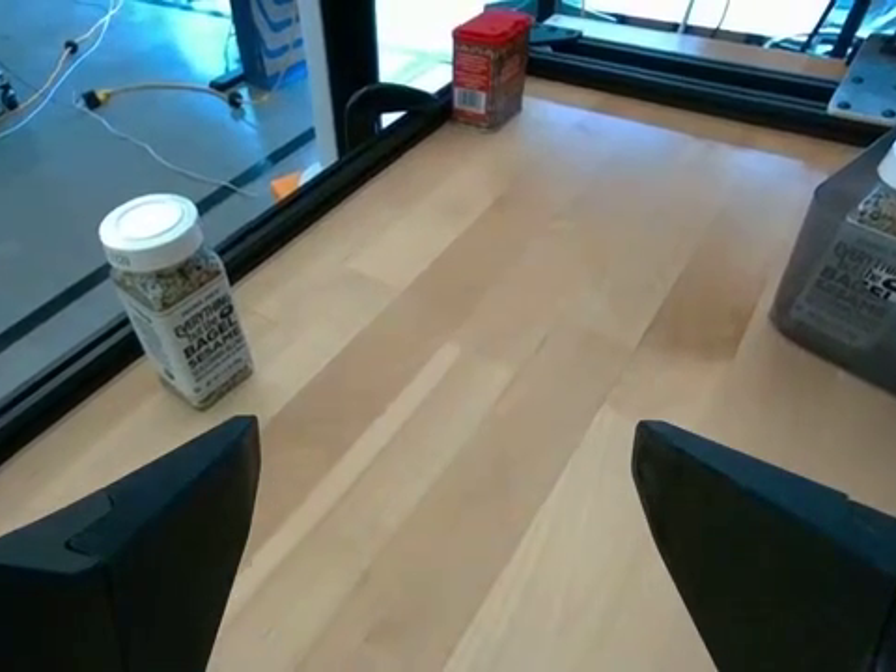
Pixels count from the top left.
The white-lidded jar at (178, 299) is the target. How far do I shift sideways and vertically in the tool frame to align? 10.5 cm left, 2.3 cm down
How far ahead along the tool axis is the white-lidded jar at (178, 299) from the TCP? 17.8 cm
